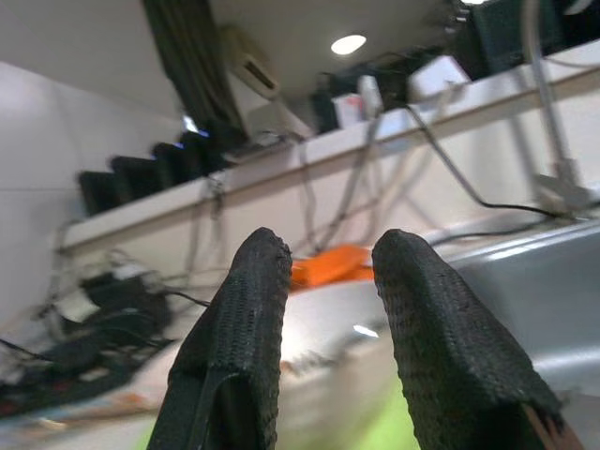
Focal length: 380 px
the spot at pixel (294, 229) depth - 26.3 inches.
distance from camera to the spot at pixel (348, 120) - 26.6 inches.
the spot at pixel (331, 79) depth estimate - 26.7 inches.
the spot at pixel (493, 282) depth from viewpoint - 20.2 inches.
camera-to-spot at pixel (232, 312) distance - 2.7 inches.
